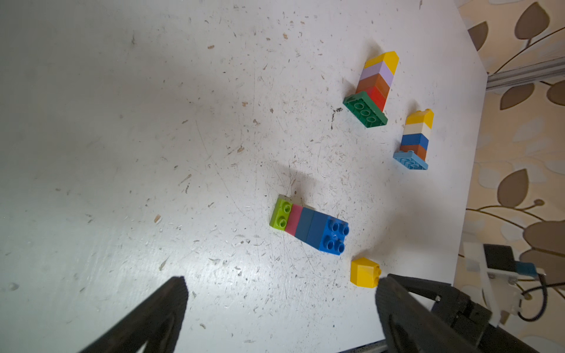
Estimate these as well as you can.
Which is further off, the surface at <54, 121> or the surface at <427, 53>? surface at <427, 53>
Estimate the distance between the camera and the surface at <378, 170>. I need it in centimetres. 33
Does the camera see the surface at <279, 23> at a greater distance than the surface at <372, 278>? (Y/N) N
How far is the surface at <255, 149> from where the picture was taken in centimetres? 21
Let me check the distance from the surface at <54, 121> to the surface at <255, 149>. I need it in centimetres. 15
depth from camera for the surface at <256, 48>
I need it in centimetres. 20
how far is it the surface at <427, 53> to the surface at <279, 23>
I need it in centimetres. 35
